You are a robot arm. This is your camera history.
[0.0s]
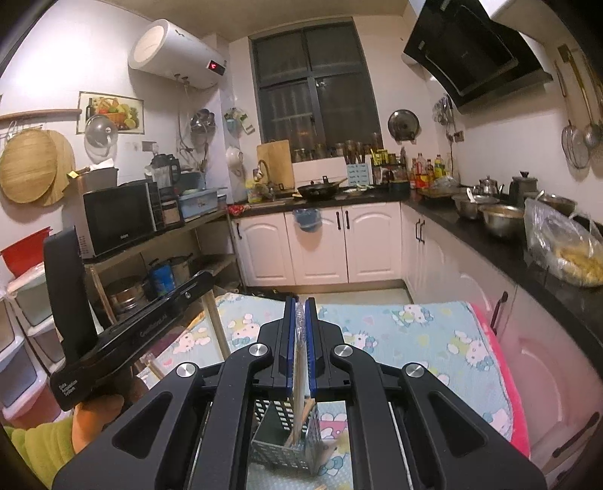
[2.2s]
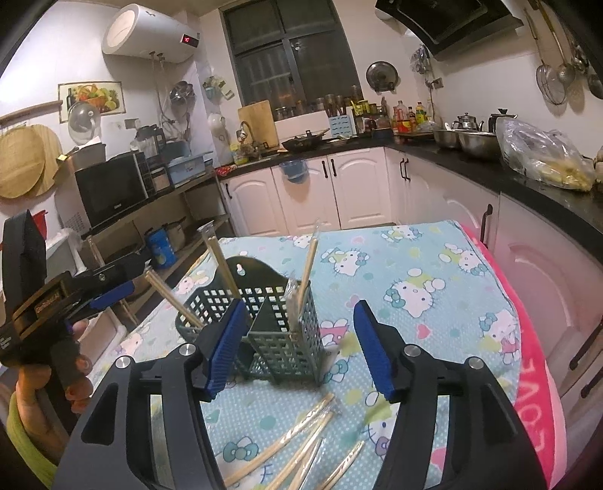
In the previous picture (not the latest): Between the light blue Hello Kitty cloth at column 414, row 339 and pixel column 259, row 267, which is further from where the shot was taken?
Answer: pixel column 259, row 267
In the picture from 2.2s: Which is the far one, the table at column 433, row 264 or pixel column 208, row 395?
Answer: table at column 433, row 264
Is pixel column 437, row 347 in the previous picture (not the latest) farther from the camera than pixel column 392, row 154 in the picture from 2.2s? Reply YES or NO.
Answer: NO
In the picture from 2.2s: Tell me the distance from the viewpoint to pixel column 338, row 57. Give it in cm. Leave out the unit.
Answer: 157.4
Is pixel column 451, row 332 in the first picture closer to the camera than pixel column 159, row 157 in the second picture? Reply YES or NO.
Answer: YES
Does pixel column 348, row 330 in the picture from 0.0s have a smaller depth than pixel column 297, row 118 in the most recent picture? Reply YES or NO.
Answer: YES
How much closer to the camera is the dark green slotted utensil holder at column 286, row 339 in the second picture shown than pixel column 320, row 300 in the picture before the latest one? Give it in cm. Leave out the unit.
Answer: 147.3
